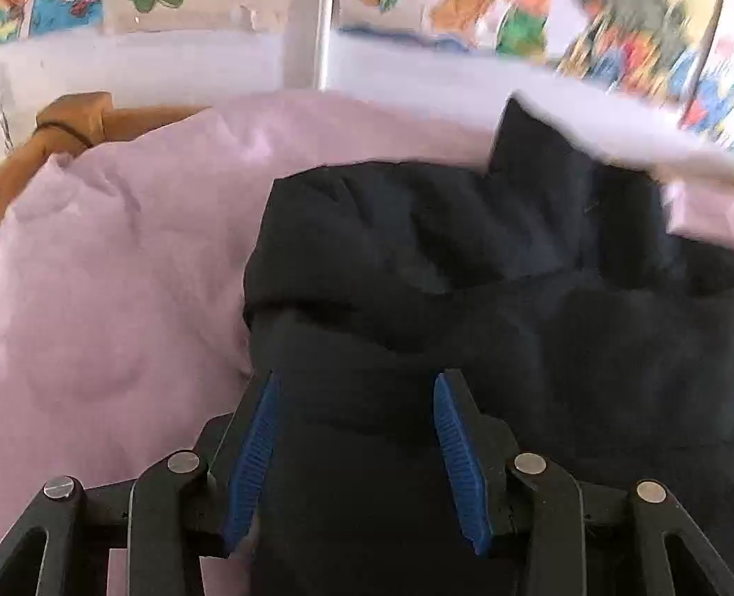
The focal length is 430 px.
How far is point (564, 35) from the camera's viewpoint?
428mm

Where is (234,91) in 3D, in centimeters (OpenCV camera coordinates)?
(-17.4, -27.0, 49.9)

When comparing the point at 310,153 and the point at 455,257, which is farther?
the point at 310,153

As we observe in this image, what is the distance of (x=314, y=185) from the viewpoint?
0.249 m

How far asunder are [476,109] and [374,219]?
1.189ft

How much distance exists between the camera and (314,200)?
23.7cm

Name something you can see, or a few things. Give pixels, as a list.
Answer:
- jacket [527, 302]

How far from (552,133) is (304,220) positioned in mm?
227

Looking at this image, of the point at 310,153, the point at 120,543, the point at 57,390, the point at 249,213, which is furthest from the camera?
the point at 310,153

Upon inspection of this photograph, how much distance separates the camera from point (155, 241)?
27.0 cm

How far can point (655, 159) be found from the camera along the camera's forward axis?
1.782 ft

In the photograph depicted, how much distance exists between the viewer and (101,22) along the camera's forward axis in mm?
404

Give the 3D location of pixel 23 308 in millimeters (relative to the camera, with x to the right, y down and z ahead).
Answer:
(-196, 10, 189)

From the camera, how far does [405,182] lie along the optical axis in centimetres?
27.5

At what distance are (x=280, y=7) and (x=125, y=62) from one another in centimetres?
23.2

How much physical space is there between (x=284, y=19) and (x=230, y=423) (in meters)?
0.498

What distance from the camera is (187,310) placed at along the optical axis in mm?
238

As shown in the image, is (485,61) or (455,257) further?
(485,61)
